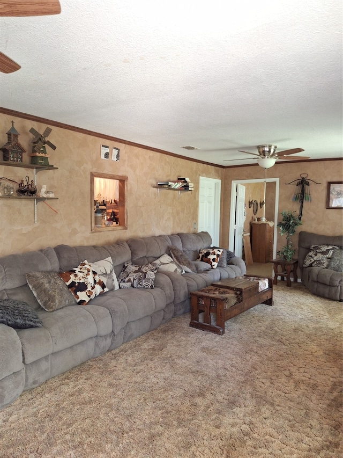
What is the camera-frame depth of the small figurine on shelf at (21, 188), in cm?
332.6
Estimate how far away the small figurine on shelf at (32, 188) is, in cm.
339.8
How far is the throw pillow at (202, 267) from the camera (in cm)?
514.8
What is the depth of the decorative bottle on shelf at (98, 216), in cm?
446.1
